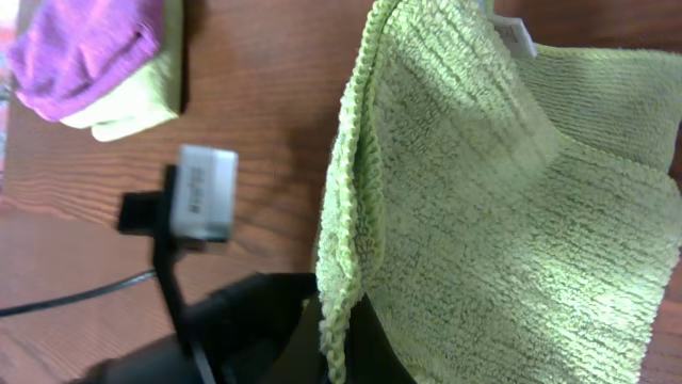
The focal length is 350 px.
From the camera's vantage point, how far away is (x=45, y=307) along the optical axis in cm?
44.8

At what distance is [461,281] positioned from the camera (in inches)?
4.55

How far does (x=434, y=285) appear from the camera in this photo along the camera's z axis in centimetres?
11.5

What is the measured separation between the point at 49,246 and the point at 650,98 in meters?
0.597

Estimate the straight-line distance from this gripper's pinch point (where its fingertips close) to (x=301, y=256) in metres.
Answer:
0.135

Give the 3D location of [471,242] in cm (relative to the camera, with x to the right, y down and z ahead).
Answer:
(4.5, 1.8, 11.6)

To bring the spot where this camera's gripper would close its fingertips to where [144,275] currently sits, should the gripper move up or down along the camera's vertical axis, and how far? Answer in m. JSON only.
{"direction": "down", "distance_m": 0.046}

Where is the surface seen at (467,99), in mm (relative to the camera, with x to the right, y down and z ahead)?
(40, -28, 106)

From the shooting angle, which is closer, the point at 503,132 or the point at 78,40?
the point at 503,132

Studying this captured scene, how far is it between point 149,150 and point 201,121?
81 mm

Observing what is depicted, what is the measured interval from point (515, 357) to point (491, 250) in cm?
3.7

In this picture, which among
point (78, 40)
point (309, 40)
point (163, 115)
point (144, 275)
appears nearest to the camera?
point (309, 40)

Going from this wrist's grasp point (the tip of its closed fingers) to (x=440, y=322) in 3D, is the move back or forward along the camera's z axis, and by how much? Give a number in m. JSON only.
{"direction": "forward", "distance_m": 0.023}

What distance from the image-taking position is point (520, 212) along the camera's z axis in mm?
116

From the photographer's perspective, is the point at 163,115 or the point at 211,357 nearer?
the point at 211,357

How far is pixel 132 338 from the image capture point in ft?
1.092

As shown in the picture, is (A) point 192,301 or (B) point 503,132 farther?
(A) point 192,301

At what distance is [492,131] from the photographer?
110mm

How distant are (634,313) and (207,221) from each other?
152 millimetres

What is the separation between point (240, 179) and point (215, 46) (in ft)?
0.387

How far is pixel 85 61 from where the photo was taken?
26.7 cm

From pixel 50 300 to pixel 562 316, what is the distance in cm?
56.1

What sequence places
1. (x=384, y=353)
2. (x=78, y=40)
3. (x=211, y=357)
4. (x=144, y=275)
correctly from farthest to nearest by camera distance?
(x=144, y=275)
(x=78, y=40)
(x=211, y=357)
(x=384, y=353)

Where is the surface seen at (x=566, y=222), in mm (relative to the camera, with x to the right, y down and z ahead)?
(75, 10, 112)

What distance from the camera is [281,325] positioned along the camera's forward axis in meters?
0.126

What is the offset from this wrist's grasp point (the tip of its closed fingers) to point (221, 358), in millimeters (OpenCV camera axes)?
(-37, 18, 14)

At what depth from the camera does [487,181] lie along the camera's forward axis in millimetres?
114
